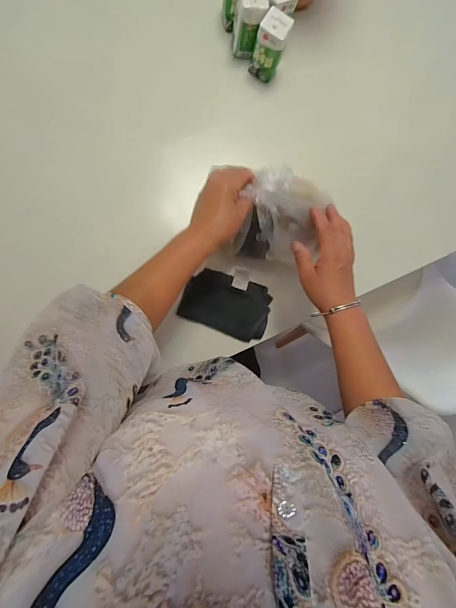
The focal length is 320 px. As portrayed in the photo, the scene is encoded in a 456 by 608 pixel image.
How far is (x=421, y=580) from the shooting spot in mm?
204

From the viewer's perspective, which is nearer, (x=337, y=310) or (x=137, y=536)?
(x=137, y=536)

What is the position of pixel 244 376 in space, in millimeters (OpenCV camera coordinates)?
(20, 86, 381)

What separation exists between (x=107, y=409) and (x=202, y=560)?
137mm

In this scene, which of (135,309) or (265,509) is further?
(135,309)

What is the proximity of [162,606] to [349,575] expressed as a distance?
105 millimetres

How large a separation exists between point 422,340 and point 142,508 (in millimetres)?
968

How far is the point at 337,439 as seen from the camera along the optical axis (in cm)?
32.6

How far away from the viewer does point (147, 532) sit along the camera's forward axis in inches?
7.23

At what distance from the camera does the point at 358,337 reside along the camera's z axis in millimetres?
417

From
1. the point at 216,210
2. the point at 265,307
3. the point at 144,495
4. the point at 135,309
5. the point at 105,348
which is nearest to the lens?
the point at 144,495

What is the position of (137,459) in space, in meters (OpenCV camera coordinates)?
(-0.065, 0.111, 0.231)

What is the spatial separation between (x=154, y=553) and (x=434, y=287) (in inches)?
40.75

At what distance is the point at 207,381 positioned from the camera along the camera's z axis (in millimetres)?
377

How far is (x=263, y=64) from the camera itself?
582 millimetres

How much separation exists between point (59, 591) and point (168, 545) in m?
0.05

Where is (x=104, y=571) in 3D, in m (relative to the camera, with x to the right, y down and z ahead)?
(-0.063, 0.138, 0.166)

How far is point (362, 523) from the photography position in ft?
0.74

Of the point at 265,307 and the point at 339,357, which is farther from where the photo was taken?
the point at 265,307

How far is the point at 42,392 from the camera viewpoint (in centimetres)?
27.0

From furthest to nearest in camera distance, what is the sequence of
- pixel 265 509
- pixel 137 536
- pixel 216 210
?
pixel 216 210, pixel 265 509, pixel 137 536

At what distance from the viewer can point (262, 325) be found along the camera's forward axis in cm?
59.5

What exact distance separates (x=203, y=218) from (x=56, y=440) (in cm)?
29.7
